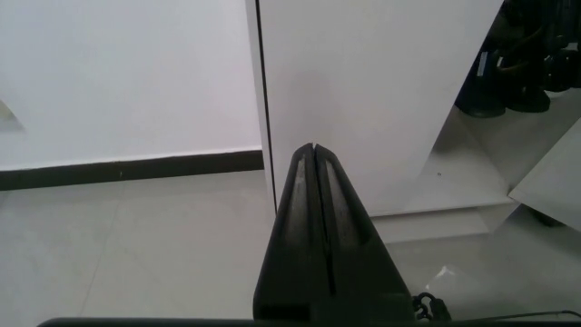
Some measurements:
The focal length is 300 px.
what depth is the point at x=155, y=24 at
In cm, please. Tell me briefly.
Close to 41.3 cm.

Please report the distance between the lens and the point at x=88, y=94. In cm, please. Tell me briefly.
The depth is 47.5 cm.

How far away from the viewer does the point at x=211, y=85 sit? In cm, please. Tell me briefly.
It's 48.3 cm away.

How far back from the lens is the point at x=23, y=225? In cm, please. Tell me briefly.
It's roughly 55.3 cm from the lens.

